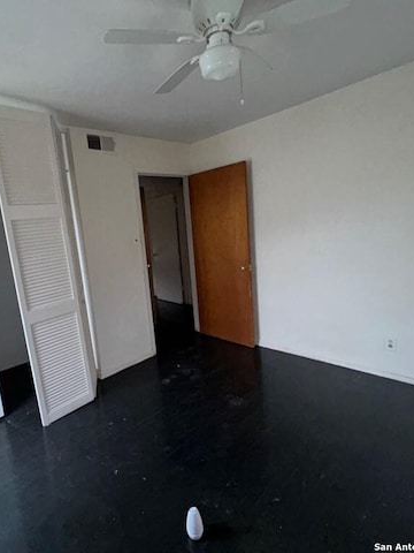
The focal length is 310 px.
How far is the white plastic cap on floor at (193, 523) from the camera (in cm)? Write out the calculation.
Edge pixels: (194, 506), (194, 541)
True size ≈ 15.3 cm
Size in pixels = 541 − 506 = 35 px
Depth = focal length × true size ÷ size in pixels = 310 × 15.3 ÷ 35 = 135.5 cm
